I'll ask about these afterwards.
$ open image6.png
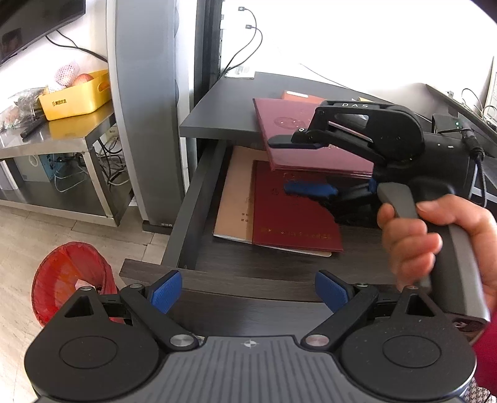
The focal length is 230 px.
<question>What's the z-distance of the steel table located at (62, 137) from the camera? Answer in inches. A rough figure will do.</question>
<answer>18 inches, roughly.</answer>
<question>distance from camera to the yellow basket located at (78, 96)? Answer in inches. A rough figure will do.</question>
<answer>About 20 inches from the camera.</answer>
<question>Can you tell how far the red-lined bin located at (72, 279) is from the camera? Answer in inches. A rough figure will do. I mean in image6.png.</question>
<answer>21 inches, roughly.</answer>
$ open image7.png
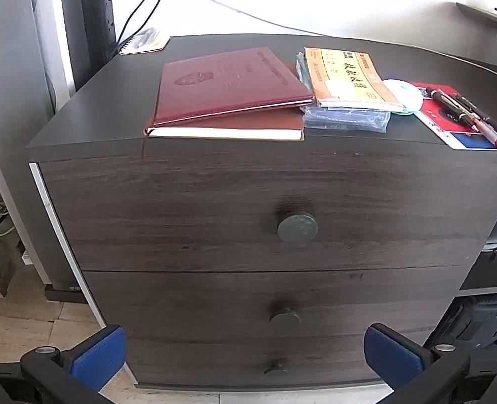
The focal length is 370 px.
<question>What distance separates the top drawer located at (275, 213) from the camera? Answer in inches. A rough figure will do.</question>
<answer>16 inches from the camera.</answer>
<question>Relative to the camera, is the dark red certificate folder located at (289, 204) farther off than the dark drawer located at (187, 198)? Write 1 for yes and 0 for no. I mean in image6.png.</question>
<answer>1</answer>
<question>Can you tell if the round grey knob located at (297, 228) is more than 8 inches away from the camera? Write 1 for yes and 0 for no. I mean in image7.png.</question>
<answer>1</answer>
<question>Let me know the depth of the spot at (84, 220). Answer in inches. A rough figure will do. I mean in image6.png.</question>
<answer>It's 27 inches away.</answer>
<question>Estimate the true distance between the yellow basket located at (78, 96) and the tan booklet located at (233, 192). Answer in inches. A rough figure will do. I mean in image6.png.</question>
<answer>The distance is about 25 inches.</answer>
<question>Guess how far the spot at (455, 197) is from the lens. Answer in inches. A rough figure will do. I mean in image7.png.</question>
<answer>Approximately 15 inches.</answer>
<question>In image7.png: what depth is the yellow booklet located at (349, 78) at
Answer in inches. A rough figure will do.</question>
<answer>Somewhere near 15 inches.</answer>
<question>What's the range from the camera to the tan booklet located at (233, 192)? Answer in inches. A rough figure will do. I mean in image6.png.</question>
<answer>16 inches or so.</answer>
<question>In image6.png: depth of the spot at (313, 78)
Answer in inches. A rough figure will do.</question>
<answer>I'd say 24 inches.</answer>
